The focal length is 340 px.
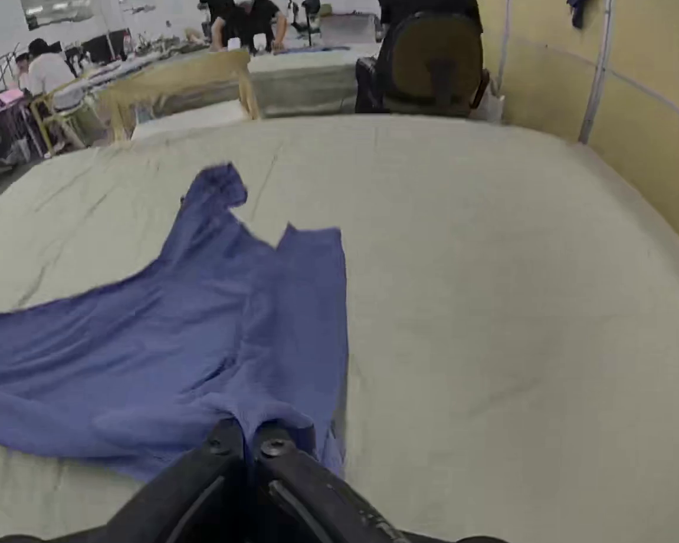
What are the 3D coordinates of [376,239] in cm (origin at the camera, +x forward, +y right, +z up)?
(48.9, 5.5, 4.6)

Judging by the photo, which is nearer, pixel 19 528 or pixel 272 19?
pixel 19 528

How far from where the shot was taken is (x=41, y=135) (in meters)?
2.249

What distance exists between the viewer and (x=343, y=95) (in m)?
1.757

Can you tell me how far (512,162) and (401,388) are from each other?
645 mm

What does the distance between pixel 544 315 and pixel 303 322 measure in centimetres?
30.8

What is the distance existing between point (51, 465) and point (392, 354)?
0.389 meters

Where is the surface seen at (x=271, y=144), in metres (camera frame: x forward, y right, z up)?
(0.766, -0.155, 0.312)

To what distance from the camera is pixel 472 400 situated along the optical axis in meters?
0.309

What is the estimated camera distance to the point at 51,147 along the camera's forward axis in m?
2.266

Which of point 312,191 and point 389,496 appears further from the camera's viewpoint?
point 312,191

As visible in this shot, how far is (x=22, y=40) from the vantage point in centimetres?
304.6

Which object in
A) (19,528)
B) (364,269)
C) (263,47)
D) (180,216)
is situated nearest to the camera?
(19,528)

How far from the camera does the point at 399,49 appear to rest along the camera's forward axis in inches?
43.83

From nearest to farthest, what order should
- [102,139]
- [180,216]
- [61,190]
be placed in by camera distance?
[180,216] → [61,190] → [102,139]

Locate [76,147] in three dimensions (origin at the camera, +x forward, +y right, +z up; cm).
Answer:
(245.1, -252.2, 129.1)

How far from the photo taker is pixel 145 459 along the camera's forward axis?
0.226 m

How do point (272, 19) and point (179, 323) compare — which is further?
point (272, 19)

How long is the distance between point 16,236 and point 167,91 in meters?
0.592

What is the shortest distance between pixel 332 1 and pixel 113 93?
222.66 inches

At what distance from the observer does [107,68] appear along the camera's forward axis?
122.8 centimetres

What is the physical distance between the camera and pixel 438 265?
1.478ft

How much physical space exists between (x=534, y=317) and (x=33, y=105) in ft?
12.219
